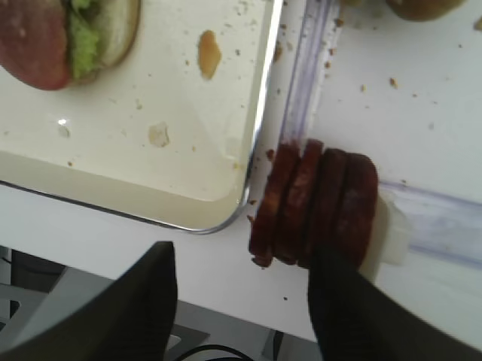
[request] Looking at the image, is the tray at x=76, y=144 situated on the gripper's left or right? Reply in plain English.
[reply] Looks like left.
[request] How far must the end effector move forward until its tips are level with the tray at x=76, y=144? Reply in plain English.
[reply] Approx. 0.113 meters.
[request] In the eye-in-hand camera, how far vertically is the tray at x=76, y=144 from the gripper's approach line? Reply in plain English.
[reply] The tray at x=76, y=144 is 0.006 meters up.
